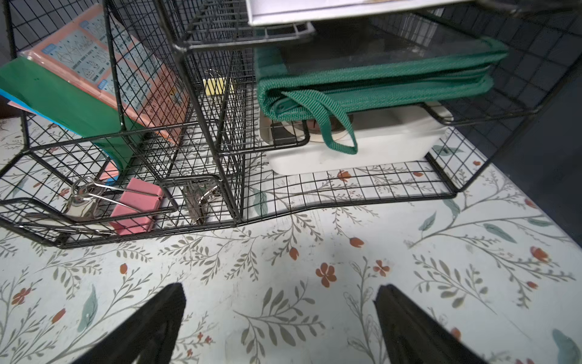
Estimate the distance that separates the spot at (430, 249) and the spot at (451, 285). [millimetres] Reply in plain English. Best guess: 28 millimetres.
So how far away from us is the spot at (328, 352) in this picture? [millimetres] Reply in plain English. 141 millimetres or so.
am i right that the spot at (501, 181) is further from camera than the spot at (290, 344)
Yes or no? Yes.
